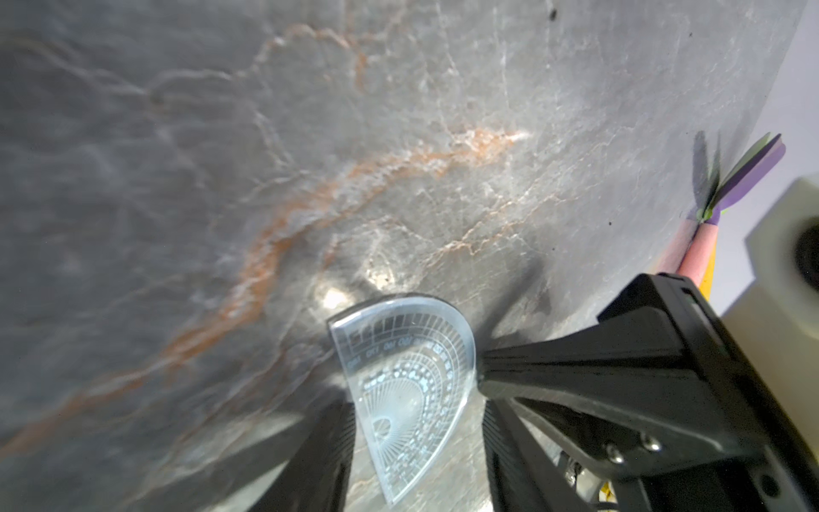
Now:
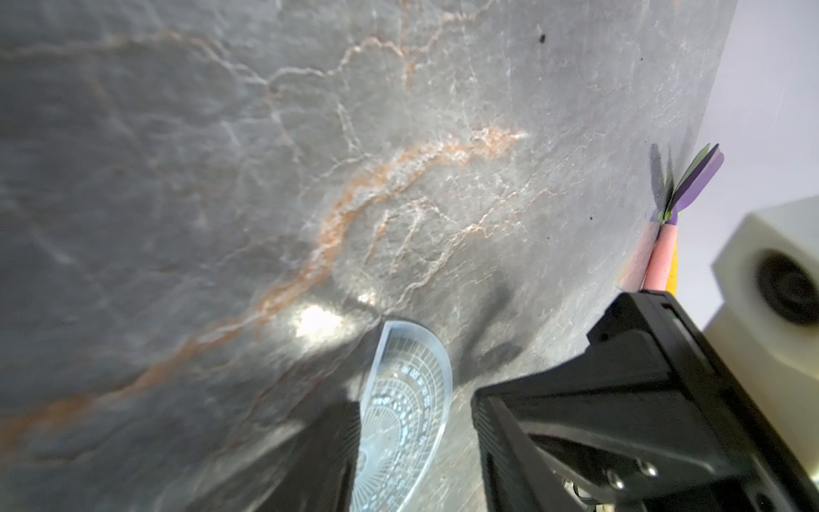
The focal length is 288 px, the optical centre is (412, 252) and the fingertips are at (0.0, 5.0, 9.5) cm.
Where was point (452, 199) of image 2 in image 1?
[425, 215]
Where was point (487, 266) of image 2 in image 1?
[473, 285]
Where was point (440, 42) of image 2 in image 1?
[404, 27]
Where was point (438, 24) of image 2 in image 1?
[400, 3]
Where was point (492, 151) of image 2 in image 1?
[480, 157]
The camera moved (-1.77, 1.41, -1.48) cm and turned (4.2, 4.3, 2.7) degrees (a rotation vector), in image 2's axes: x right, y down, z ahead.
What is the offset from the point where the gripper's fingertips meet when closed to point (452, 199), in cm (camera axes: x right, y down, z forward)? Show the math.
In image 1: (425, 215)
Lens distortion: small
Corrected for the turn = (425, 215) rotated by (-4.2, -4.3, -2.7) degrees = (402, 236)
Disparity in x = 402 - 452 = -50 px
Pixels from centre = 402 - 412 = -10 px
Depth = (focal length * move right - pixels from centre * move ahead) / disparity = (288 * (-1.77) - (-10) * (-1.48)) / (-50) = (-509.76 - 14.8) / (-50) = -524.56 / (-50) = 10.5 cm
Right of the camera = (x - centre x) * depth / focal length = (452 - 412) * 10.5 / 288 = 1.5 cm
Down from the camera = (y - centre y) * depth / focal length = (199 - 252) * 10.5 / 288 = -1.9 cm
Offset = (right, down, depth) - fingertips = (1.5, -1.9, 10.5) - (0.0, 5.0, 9.5) = (1.5, -6.9, 1.0) cm
Between the fingers? no
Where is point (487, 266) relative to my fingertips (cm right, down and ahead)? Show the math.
In image 1: (473, 285)
Lens distortion: small
Corrected for the turn = (473, 285) rotated by (-4.2, -4.3, -2.7) degrees = (453, 304)
Disparity in y = 304 - 266 = 38 px
Pixels from centre = 304 - 252 = 52 px
Depth = (focal length * move down - pixels from centre * move ahead) / disparity = (288 * 1.41 - 52 * (-1.48)) / 38 = (406.08 - (-76.96)) / 38 = 483.04 / 38 = 12.7 cm
Right of the camera = (x - centre x) * depth / focal length = (487 - 412) * 12.7 / 288 = 3.3 cm
Down from the camera = (y - centre y) * depth / focal length = (266 - 252) * 12.7 / 288 = 0.6 cm
Offset = (right, down, depth) - fingertips = (3.3, 0.6, 12.7) - (0.0, 5.0, 9.5) = (3.3, -4.4, 3.2) cm
Between the fingers? no
